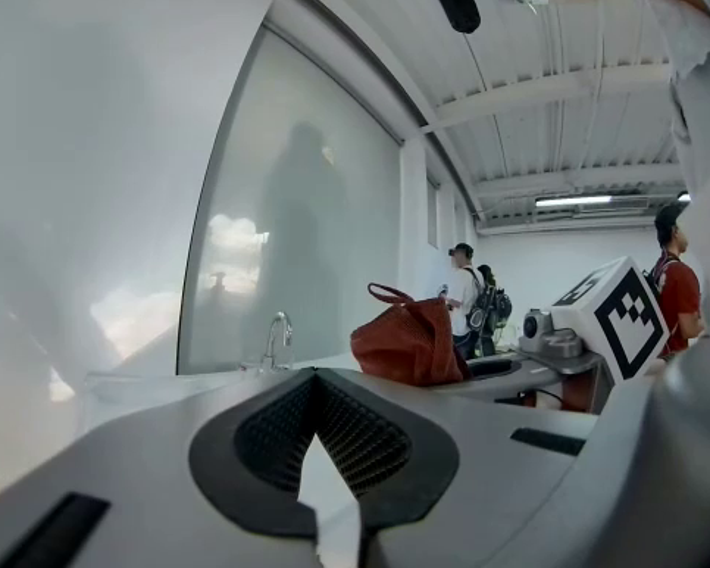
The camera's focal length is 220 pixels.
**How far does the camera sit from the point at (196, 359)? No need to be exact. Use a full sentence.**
The camera sees the point at (196, 359) at a depth of 25 in.

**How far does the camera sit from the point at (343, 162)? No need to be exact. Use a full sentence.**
The camera sees the point at (343, 162) at a depth of 55 in.

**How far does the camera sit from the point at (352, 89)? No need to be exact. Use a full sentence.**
The camera sees the point at (352, 89) at a depth of 56 in.

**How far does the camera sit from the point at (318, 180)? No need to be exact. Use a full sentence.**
The camera sees the point at (318, 180) at a depth of 47 in.

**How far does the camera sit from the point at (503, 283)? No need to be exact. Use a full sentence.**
The camera sees the point at (503, 283) at a depth of 164 in.

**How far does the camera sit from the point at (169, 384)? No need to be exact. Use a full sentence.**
The camera sees the point at (169, 384) at a depth of 18 in.

